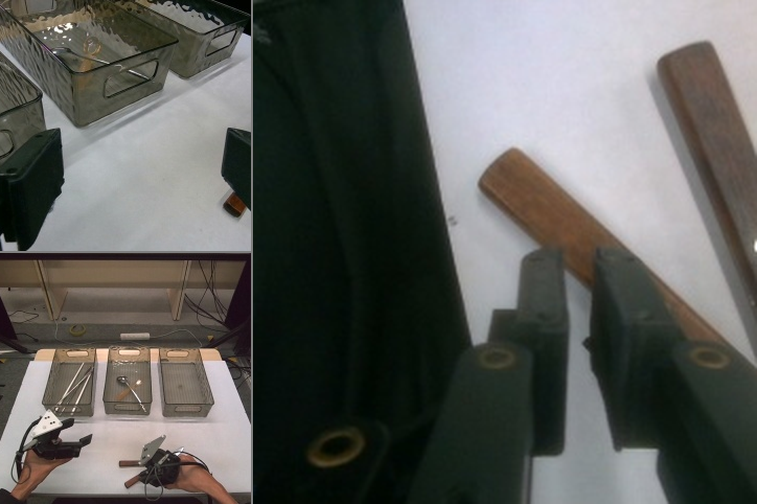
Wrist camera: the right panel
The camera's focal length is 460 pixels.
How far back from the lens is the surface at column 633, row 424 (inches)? 3.0
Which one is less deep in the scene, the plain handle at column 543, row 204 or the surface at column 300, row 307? plain handle at column 543, row 204
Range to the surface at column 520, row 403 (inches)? 2.3
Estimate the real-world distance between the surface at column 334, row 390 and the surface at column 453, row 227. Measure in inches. 3.5
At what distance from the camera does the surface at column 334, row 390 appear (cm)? 18.2
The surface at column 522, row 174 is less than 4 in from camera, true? nope
